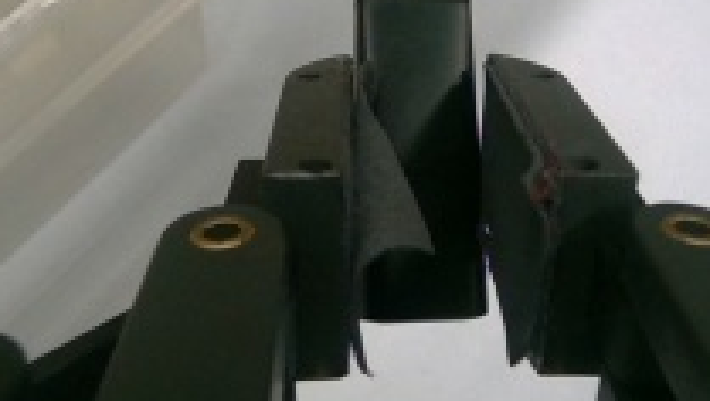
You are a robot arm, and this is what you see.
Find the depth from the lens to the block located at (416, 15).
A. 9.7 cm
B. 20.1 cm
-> A
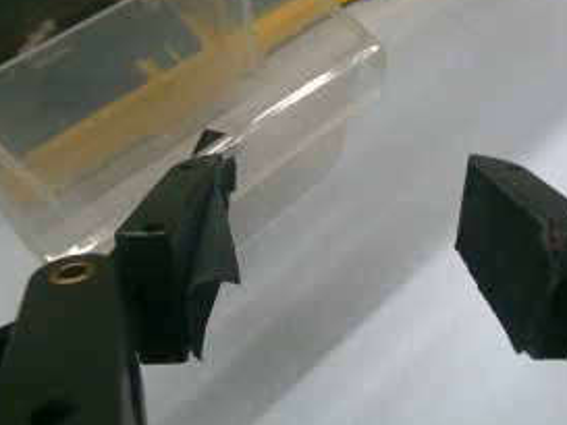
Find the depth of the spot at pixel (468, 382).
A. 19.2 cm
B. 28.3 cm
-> A
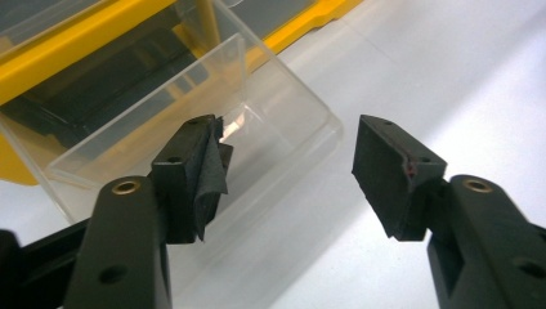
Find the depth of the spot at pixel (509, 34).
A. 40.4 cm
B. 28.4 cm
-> B
